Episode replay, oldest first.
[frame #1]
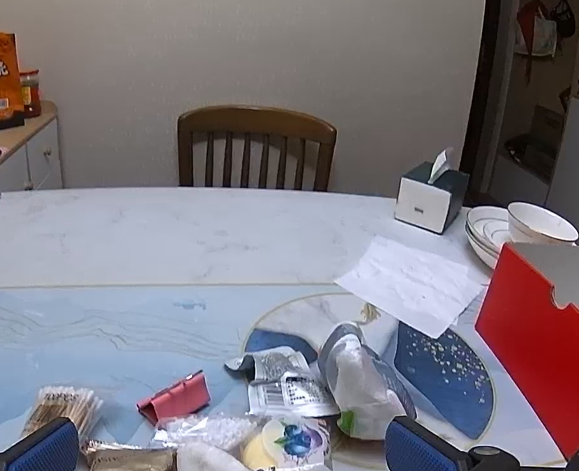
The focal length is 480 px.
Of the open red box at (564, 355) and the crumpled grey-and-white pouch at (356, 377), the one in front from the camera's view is the crumpled grey-and-white pouch.
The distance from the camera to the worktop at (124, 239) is 61 cm.
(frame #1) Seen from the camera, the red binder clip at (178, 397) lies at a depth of 34 cm.
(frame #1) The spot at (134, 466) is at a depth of 25 cm.
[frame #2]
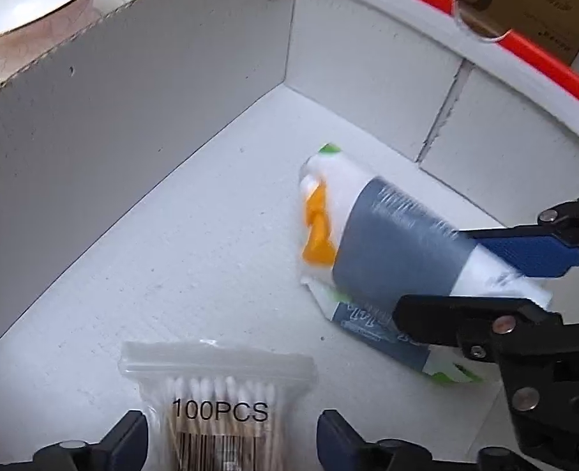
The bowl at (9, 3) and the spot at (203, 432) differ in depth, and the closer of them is the spot at (203, 432).
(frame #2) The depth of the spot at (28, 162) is 16 cm.
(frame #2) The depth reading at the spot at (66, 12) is 20 cm.
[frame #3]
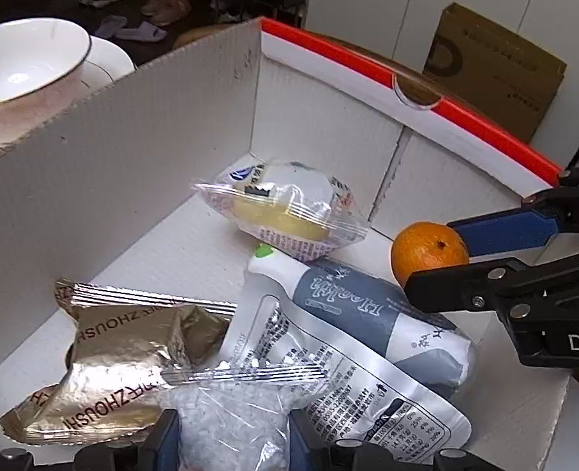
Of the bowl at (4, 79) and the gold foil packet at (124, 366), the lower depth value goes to the gold foil packet.
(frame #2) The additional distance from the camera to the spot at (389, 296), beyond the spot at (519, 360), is 6 cm.
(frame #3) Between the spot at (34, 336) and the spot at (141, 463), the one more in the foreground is the spot at (141, 463).
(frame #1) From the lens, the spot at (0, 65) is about 98 cm away.
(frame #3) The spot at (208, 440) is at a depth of 13 cm.
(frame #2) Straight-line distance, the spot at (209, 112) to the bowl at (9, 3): 15 cm.
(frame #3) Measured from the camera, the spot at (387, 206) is 29 cm away.
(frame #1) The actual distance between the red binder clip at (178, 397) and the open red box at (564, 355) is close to 34 cm.
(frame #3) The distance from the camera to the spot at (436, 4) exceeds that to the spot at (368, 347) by 134 cm.
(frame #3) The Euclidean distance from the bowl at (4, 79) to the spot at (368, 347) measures 28 cm.
